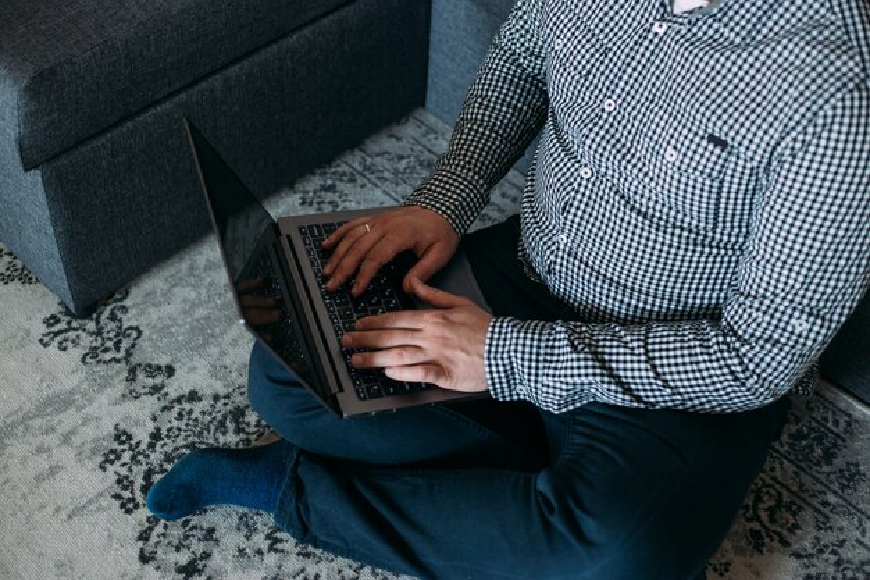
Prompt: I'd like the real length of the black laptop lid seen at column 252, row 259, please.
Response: 1.1 feet end to end.

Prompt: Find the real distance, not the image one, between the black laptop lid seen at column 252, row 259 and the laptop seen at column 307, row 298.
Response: ~0.3 feet

